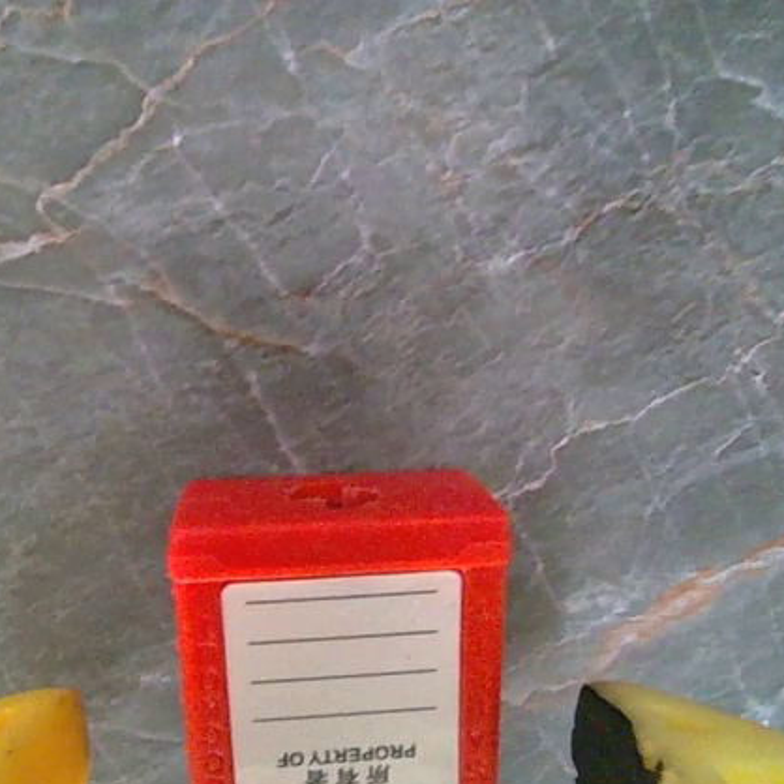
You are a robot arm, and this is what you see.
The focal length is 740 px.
In the tool frame, what is the left/right and up/down move toward the red padlock seen at (340,666)? 0.2 centimetres right; 1.3 centimetres up
distance camera the red padlock seen at (340,666) Approximately 8.5 centimetres
